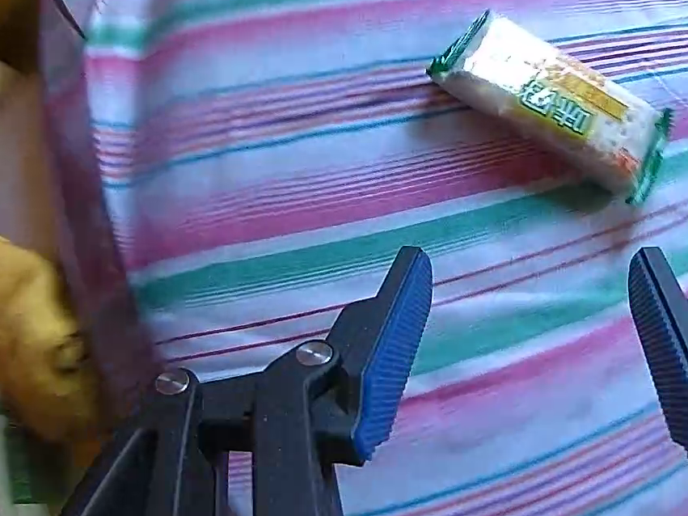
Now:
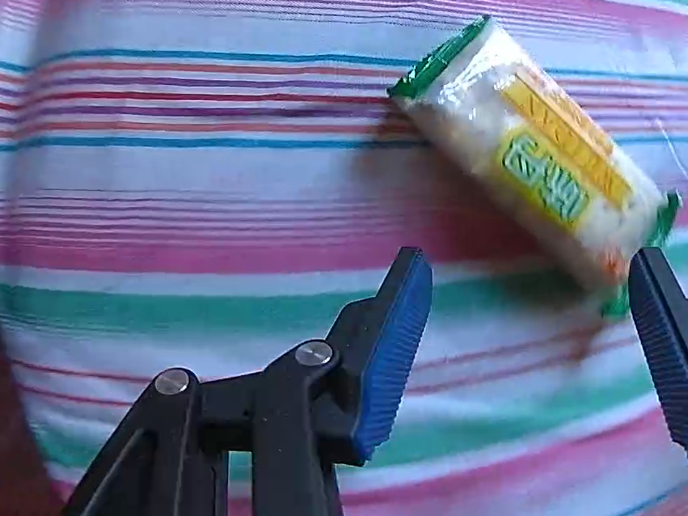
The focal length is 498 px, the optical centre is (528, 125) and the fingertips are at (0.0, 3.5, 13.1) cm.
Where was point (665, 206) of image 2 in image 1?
[660, 117]
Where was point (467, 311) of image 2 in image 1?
[518, 222]
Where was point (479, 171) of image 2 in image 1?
[504, 111]
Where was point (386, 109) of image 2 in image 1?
[430, 90]
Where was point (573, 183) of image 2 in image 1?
[578, 108]
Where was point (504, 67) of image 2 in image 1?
[508, 42]
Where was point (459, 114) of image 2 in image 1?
[481, 76]
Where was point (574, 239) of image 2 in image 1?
[588, 147]
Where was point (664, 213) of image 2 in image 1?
[660, 123]
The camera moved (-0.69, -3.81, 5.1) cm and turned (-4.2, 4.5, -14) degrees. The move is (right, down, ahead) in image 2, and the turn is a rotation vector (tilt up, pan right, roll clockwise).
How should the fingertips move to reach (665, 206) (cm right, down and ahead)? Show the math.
In image 1: (660, 117)
Lens distortion: small
With the camera's turn undone = (660, 117) rotated by (4.2, -4.5, 14) degrees = (622, 108)
Shift in y = 108 − 206 = -98 px
Pixels from centre = 108 − 125 = -17 px
Depth = (focal length × move down − pixels from centre × move ahead) / shift = (498 × (-3.81) − (-17) × 5.1) / (-98) = (-1897.38 − (-86.7)) / (-98) = -1810.68 / (-98) = 18.5 cm
Right of the camera ≈ 5.3 cm
Down from the camera ≈ 3.1 cm
Offset = (right, down, depth) − fingertips = (5.3, 3.1, 18.5) − (0.0, 3.5, 13.1) = (5.3, -0.4, 5.4) cm
Would the fingertips close on that exact spot? no
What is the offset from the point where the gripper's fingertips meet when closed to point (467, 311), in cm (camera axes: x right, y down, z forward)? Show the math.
In image 1: (518, 222)
Lens distortion: small
With the camera's turn undone = (518, 222) rotated by (4.2, -4.5, 14) degrees = (461, 175)
Shift in y = 175 − 311 = -136 px
Pixels from centre = 175 − 125 = 50 px
Depth = (focal length × move down − pixels from centre × move ahead) / shift = (498 × (-3.81) − 50 × 5.1) / (-136) = (-1897.38 − 255) / (-136) = -2152.38 / (-136) = 15.8 cm
Right of the camera ≈ -2.1 cm
Down from the camera ≈ 6.3 cm
Offset = (right, down, depth) − fingertips = (-2.1, 6.3, 15.8) − (0.0, 3.5, 13.1) = (-2.1, 2.8, 2.7) cm
Would the fingertips close on that exact spot? no
